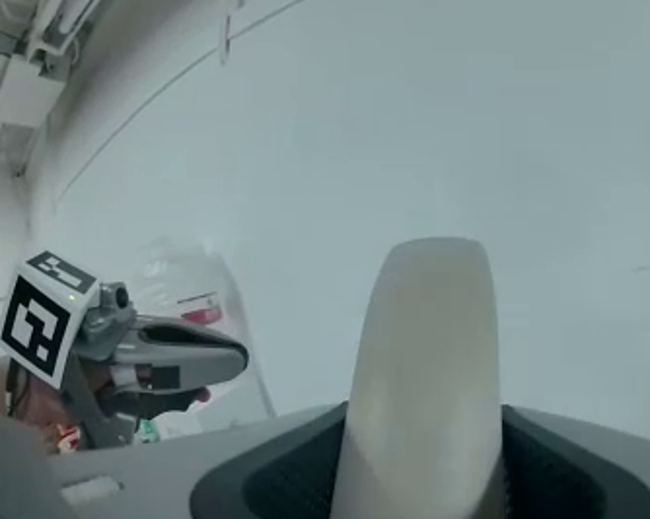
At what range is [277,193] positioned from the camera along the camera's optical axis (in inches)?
38.97

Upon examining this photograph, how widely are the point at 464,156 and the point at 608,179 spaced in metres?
0.37

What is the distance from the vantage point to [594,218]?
49.5 cm

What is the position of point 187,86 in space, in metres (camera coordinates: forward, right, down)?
(1.257, -0.655, -0.750)

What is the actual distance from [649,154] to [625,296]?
374 millimetres

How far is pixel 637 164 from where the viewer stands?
1.376ft

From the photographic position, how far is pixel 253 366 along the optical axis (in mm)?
1122

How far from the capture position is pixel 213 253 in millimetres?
1175

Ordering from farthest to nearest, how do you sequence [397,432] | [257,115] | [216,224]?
[216,224], [257,115], [397,432]

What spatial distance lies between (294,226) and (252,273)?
250 mm

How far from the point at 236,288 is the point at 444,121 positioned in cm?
89.9

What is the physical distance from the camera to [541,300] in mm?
581

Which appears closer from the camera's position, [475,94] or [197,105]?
[475,94]

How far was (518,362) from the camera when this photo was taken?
2.038 feet

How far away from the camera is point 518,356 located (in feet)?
2.04

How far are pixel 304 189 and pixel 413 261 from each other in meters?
0.84

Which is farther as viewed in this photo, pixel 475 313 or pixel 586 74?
pixel 586 74

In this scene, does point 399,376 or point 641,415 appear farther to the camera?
point 641,415

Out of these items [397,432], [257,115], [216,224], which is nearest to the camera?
[397,432]

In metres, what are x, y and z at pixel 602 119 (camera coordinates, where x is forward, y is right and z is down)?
(0.460, 0.637, -0.364)

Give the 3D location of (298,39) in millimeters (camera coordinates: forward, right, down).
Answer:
(923, -138, -746)

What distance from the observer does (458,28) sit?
63.8cm

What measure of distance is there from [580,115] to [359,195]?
0.63m
